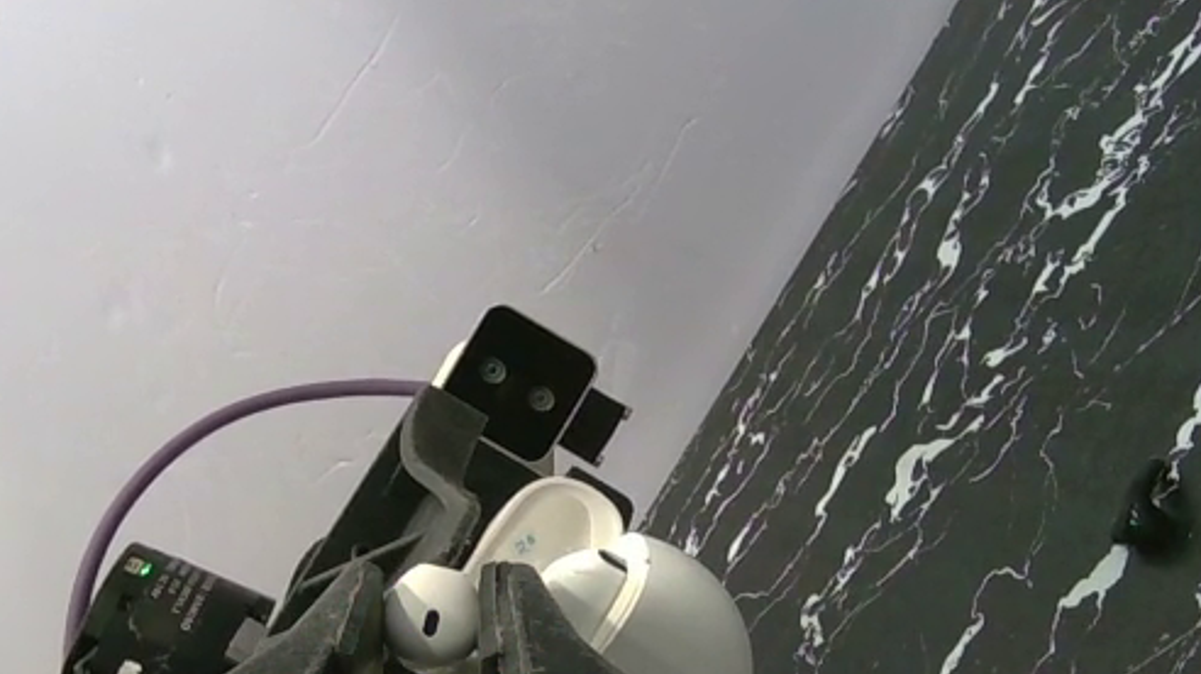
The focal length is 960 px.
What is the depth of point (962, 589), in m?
0.364
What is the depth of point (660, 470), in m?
0.702
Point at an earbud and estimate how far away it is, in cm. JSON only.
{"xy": [433, 601], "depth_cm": 14.3}
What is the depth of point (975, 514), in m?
0.379
